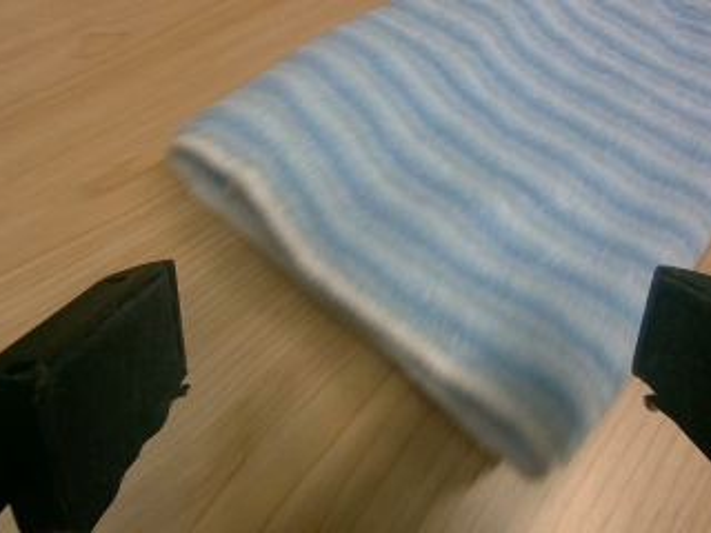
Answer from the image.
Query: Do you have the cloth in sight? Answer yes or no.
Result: Yes.
